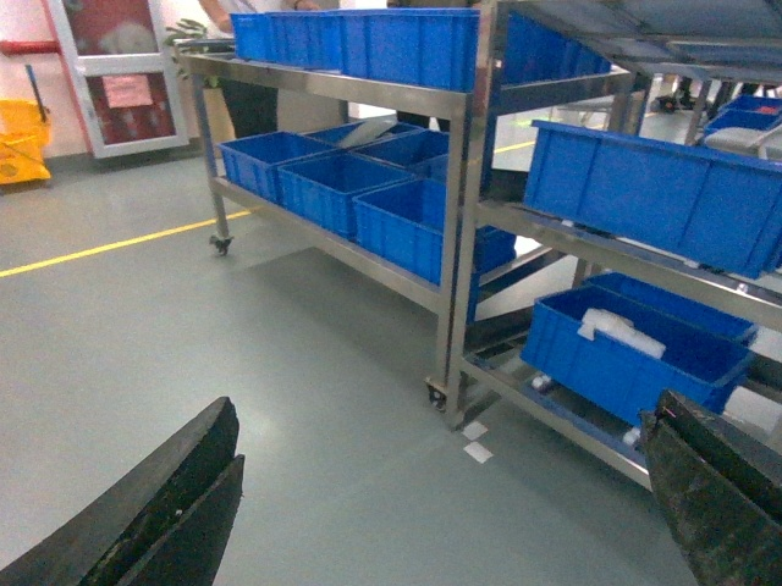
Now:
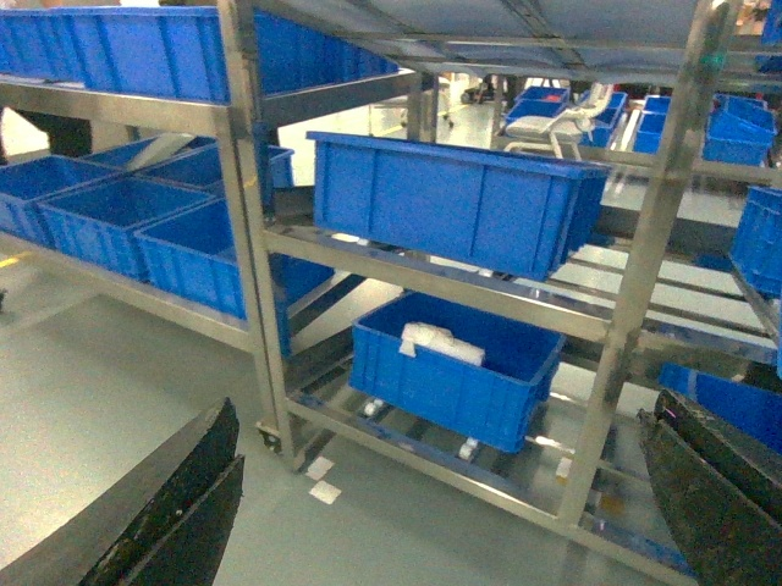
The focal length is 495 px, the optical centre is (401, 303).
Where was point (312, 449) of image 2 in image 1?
[471, 412]
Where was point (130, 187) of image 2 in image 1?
[342, 161]
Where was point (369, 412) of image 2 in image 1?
[537, 385]
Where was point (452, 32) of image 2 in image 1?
[692, 32]
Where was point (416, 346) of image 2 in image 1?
[595, 330]
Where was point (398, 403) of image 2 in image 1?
[567, 382]
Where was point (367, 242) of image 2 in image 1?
[572, 224]
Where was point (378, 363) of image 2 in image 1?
[553, 341]
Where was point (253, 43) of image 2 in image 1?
[503, 39]
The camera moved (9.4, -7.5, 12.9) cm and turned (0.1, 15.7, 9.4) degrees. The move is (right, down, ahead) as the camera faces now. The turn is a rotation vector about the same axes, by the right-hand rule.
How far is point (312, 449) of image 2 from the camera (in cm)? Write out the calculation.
Same point in image 1: (471, 412)
Lens distortion: small
Without the rotation = (471, 412) rotated by (-0.1, -15.7, -9.4) degrees = (352, 411)
Parallax in x = 352 − 312 = 40 px
Pixels from centre = 352 − 401 = -49 px
Depth = (focal length × move right − pixels from centre × move ahead) / parallax = (495 × 9.4 − (-49) × 12.9) / 40 = (4653 − (-632.1)) / 40 = 5285.1 / 40 = 132.1 cm
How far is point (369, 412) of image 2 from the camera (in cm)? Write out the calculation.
Same point in image 1: (537, 385)
Lens distortion: small
Without the rotation = (537, 385) rotated by (-0.1, -15.7, -9.4) degrees = (410, 371)
Parallax in x = 410 − 369 = 41 px
Pixels from centre = 410 − 401 = 9 px
Depth = (focal length × move right − pixels from centre × move ahead) / parallax = (495 × 9.4 − 9 × 12.9) / 41 = (4653 − 116.1) / 41 = 4536.9 / 41 = 110.7 cm
